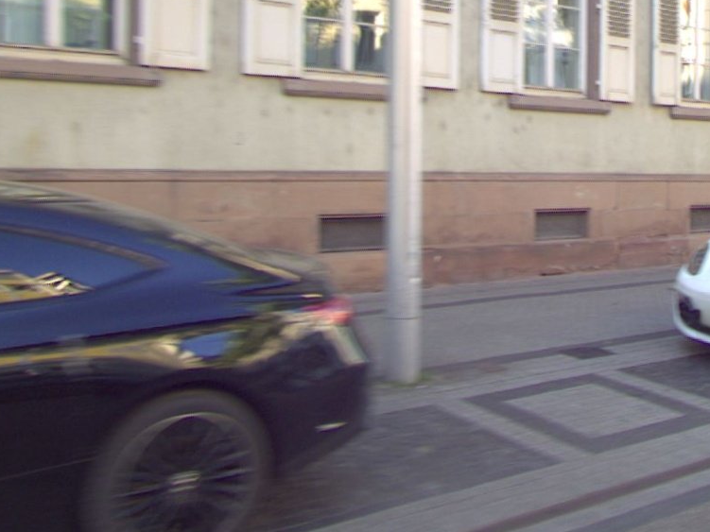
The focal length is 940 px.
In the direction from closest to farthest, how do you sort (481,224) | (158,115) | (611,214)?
(158,115) < (481,224) < (611,214)

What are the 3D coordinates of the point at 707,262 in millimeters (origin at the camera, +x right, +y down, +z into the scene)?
(2825, -3, 7239)

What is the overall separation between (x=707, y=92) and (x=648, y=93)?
206 centimetres

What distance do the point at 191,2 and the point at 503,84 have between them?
373 cm

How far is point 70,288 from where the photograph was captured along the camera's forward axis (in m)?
3.75

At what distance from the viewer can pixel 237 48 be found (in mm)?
9198

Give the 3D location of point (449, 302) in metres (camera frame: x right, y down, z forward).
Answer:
(0.95, 0.35, 9.39)

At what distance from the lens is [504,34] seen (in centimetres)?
1069

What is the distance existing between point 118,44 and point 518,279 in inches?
195

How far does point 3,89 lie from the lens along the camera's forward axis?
8283 mm

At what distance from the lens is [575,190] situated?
11384 millimetres

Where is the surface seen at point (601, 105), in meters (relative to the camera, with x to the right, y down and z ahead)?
(3.13, -1.94, 11.52)

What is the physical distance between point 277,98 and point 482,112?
253cm

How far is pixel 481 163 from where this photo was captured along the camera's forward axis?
423 inches

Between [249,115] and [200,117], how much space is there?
1.54ft

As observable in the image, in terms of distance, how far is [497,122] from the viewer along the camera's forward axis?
1079 centimetres

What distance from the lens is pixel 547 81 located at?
11.4 metres

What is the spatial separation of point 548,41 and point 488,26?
46.4 inches

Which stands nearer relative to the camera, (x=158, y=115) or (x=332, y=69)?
(x=158, y=115)

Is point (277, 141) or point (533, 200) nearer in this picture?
point (277, 141)

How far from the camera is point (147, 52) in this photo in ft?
28.7

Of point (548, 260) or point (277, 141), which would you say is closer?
point (277, 141)

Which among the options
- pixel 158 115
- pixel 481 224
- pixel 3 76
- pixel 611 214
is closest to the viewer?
pixel 3 76
